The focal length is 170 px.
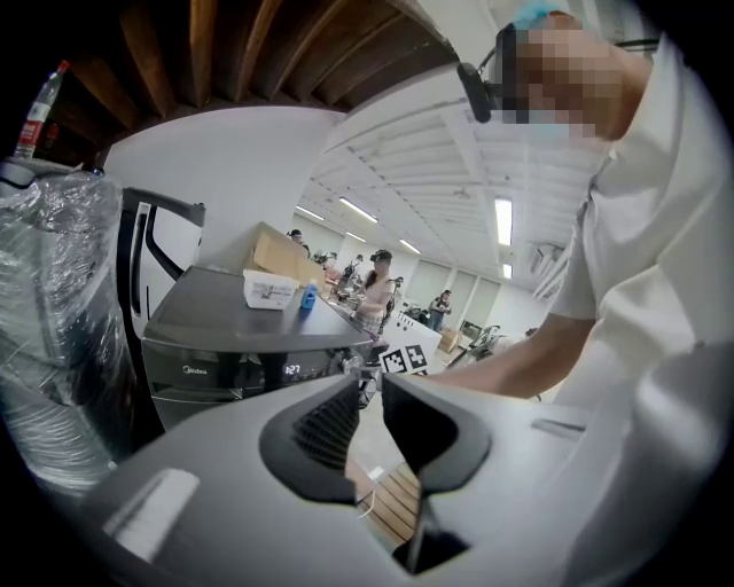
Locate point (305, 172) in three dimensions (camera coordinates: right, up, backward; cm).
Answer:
(-63.4, 115.0, -144.1)

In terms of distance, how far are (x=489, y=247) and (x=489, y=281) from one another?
54.15 inches

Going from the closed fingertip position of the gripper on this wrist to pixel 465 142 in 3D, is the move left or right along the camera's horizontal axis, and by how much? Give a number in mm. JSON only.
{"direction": "right", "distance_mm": 773}

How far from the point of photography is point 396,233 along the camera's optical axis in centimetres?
465.9

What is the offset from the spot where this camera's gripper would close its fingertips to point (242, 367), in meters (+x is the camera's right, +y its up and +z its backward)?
(-0.254, -0.098, -0.161)

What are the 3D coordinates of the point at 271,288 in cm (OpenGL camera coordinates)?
(-28.6, 0.3, -45.8)

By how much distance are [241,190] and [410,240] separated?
4281 mm

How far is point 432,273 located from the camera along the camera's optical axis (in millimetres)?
4752

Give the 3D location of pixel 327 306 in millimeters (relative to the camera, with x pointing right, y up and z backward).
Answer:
(-187, -75, -734)

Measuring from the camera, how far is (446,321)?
4.419m

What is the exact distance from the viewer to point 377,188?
9.509 ft

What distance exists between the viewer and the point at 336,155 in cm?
230.3

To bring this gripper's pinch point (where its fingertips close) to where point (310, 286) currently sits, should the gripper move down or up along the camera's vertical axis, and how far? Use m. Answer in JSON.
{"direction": "up", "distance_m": 0.066}

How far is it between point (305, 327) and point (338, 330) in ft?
0.365

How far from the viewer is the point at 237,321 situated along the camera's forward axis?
1.144ft

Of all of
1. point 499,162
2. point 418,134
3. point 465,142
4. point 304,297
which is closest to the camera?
point 304,297

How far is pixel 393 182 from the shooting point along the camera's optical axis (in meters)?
2.579

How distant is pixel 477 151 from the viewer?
118.5 centimetres

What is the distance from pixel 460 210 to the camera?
8.110ft

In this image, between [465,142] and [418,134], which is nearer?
[465,142]

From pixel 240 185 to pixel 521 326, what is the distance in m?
5.537

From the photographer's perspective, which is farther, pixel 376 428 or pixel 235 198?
pixel 376 428

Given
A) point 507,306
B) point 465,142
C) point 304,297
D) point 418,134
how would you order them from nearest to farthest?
point 304,297
point 465,142
point 418,134
point 507,306

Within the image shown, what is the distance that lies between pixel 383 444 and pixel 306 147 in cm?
276.4

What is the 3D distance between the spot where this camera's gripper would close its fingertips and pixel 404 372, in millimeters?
252

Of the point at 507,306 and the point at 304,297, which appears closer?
the point at 304,297

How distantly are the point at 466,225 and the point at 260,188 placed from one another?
3.159 metres
